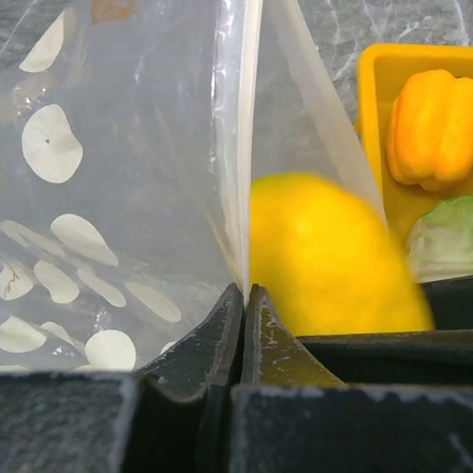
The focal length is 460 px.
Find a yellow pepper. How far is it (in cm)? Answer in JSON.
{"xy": [440, 129], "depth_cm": 33.7}
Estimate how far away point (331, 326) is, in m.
0.15
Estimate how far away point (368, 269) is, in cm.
15.1
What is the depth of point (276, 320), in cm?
11.0
